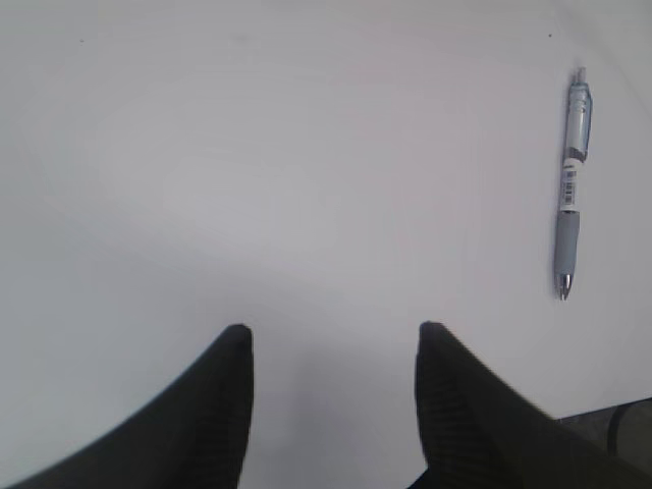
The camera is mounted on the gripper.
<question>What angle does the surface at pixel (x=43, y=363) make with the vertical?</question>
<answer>Approximately 90°</answer>
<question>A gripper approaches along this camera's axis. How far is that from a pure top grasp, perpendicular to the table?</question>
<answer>Approximately 8°</answer>
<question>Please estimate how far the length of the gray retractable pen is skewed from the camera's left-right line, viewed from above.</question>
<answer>Approximately 82°</answer>
